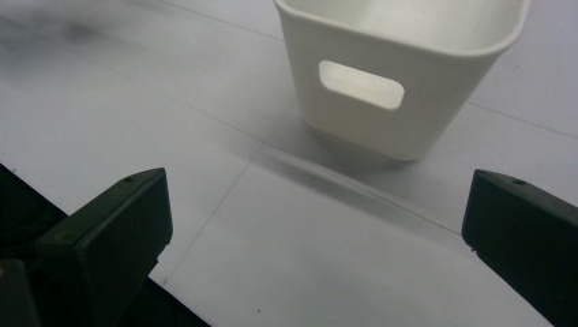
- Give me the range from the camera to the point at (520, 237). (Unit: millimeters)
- about 73 millimeters
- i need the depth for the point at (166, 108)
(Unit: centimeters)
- about 23.2 centimeters
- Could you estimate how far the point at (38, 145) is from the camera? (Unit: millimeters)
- about 228 millimeters
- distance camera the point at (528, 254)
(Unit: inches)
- about 2.8 inches
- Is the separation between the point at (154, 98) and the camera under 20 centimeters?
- no
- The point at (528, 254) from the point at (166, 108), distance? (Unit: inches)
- about 9.1 inches
